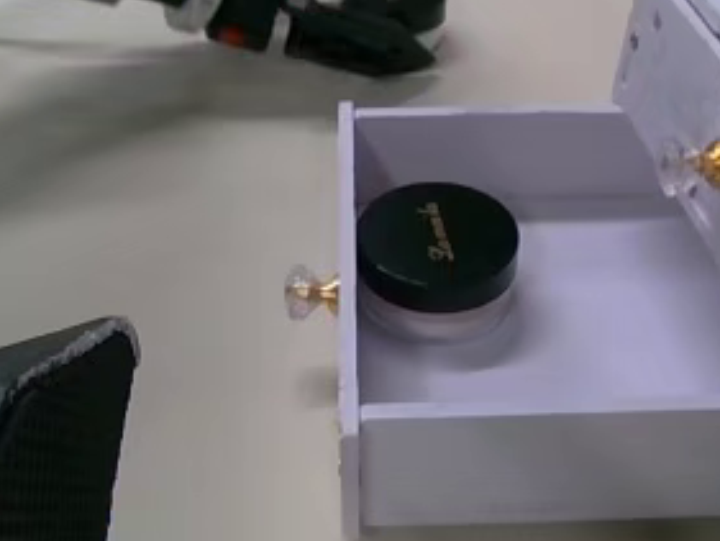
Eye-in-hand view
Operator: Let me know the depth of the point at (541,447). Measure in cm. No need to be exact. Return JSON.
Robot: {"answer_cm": 26}
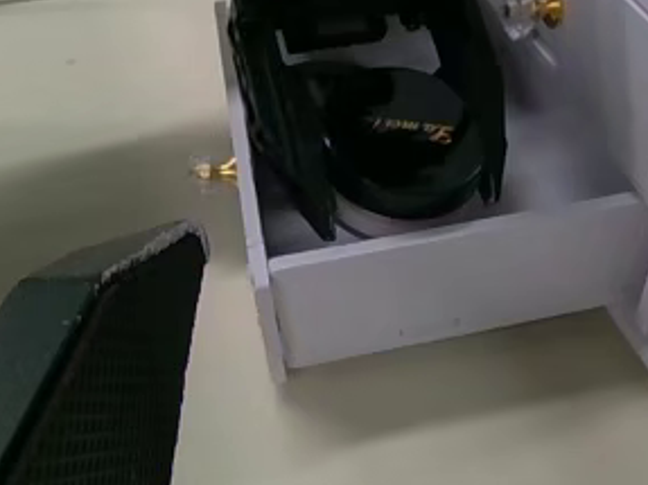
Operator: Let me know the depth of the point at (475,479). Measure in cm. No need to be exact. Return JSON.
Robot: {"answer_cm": 26}
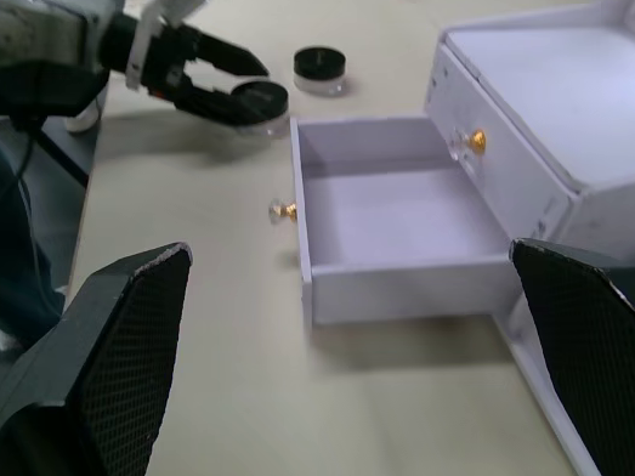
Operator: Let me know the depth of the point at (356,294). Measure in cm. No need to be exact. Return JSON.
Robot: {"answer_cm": 26}
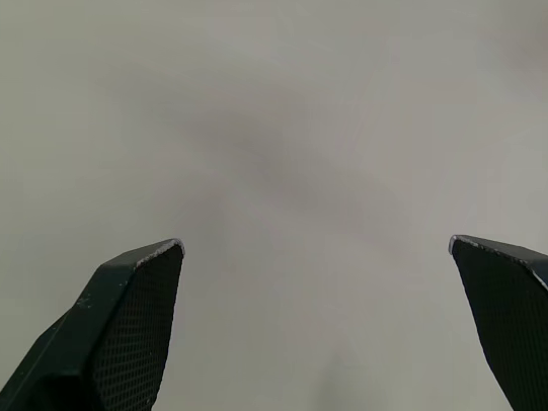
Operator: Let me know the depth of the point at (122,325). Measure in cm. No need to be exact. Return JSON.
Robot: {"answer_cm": 6}
